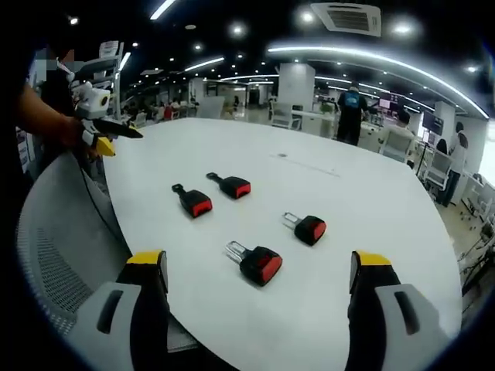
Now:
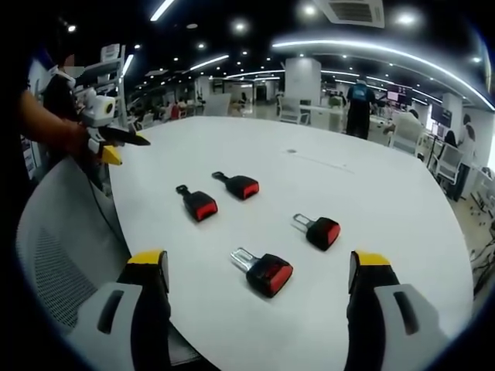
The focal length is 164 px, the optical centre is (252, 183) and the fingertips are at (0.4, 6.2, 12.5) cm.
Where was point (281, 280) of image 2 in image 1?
[271, 270]
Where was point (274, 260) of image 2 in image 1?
[265, 251]
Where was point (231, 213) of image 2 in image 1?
[225, 211]
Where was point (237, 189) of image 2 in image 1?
[230, 189]
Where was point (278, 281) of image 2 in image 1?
[269, 271]
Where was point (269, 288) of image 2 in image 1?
[261, 277]
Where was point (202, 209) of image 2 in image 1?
[197, 206]
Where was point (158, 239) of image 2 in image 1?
[155, 236]
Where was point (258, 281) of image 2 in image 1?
[250, 270]
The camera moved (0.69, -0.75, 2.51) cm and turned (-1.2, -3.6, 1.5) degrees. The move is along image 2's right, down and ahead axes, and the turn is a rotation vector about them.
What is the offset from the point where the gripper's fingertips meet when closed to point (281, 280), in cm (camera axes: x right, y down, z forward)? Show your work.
In image 1: (271, 270)
Lens distortion: too large to triangulate
Estimated depth ≈ 17.9 cm
Right of the camera ≈ 3.6 cm
Down from the camera ≈ 12.3 cm
Offset = (right, down, depth) - fingertips = (3.6, 12.3, 17.9) - (0.4, 6.2, 12.5) = (3.2, 6.1, 5.4) cm
If I closed now, would that point be between the fingertips? no
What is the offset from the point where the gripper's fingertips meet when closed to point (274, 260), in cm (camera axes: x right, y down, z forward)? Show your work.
In image 1: (265, 251)
Lens distortion: too large to triangulate
Estimated depth ≈ 20.0 cm
Right of the camera ≈ 3.0 cm
Down from the camera ≈ 10.2 cm
Offset = (right, down, depth) - fingertips = (3.0, 10.2, 20.0) - (0.4, 6.2, 12.5) = (2.6, 4.0, 7.5) cm
If I closed now, would that point be between the fingertips? no
